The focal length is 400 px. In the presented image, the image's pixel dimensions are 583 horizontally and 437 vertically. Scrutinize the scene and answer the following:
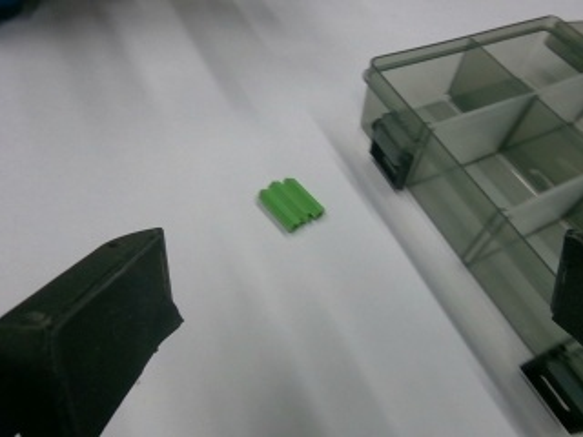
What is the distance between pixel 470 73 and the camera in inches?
8.18

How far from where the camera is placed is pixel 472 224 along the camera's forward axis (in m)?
0.15

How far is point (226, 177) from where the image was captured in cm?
19.9

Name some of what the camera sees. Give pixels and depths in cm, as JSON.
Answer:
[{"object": "box", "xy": [525, 144], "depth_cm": 19.1}]

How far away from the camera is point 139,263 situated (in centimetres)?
7.8

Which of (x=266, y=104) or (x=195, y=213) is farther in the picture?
(x=266, y=104)

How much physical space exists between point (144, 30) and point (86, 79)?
0.06 m

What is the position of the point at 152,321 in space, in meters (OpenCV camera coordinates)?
(-0.028, 0.021, 0.084)

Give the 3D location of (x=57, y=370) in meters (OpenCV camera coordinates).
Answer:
(-0.033, 0.021, 0.058)

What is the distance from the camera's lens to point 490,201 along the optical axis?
0.14 meters

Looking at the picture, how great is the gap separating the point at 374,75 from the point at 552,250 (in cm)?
11.8

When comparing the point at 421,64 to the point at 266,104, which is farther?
the point at 266,104

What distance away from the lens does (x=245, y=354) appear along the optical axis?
0.15 m

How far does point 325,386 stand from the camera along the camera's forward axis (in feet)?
0.48

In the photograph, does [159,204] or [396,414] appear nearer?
[396,414]

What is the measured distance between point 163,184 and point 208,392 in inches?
3.89

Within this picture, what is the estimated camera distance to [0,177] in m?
0.20
